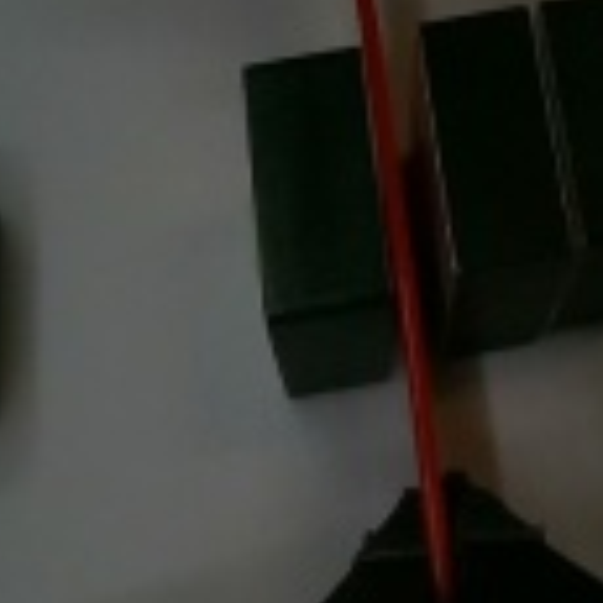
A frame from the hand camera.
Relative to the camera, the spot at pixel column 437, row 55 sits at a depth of 0.13 metres.
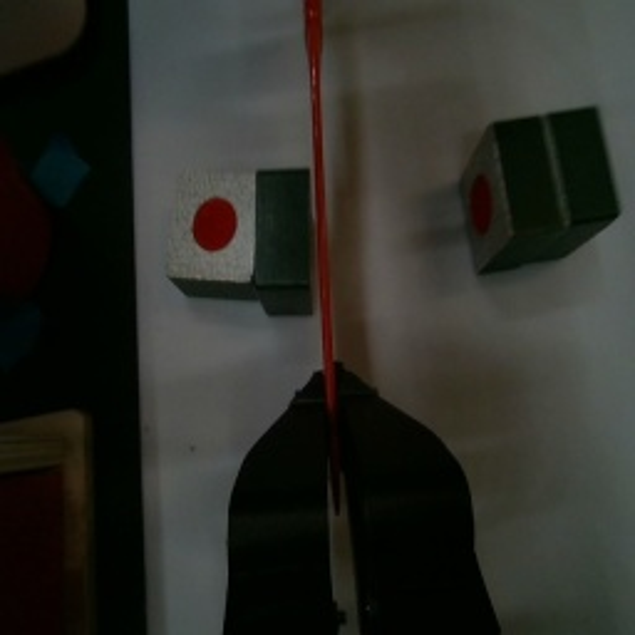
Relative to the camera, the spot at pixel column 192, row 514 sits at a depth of 0.14 metres.
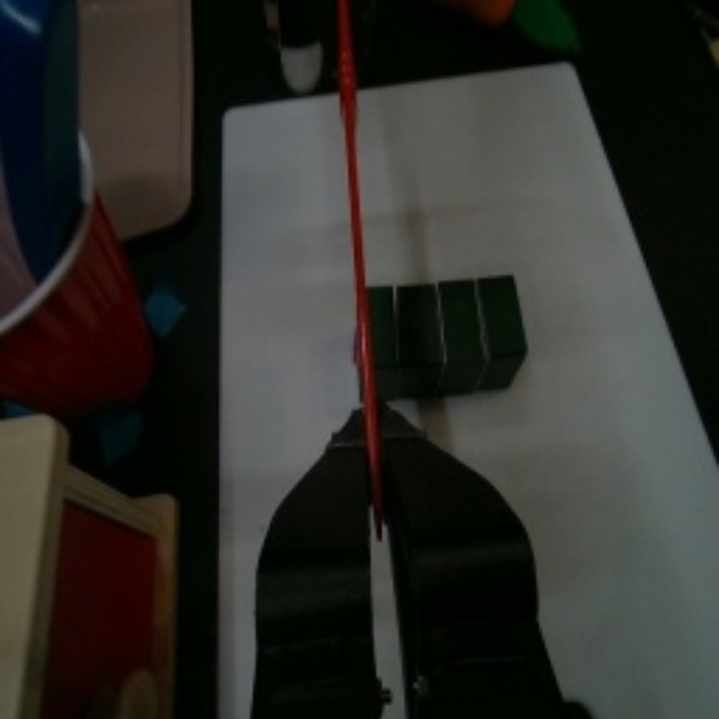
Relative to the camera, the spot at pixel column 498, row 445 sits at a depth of 0.22 metres.
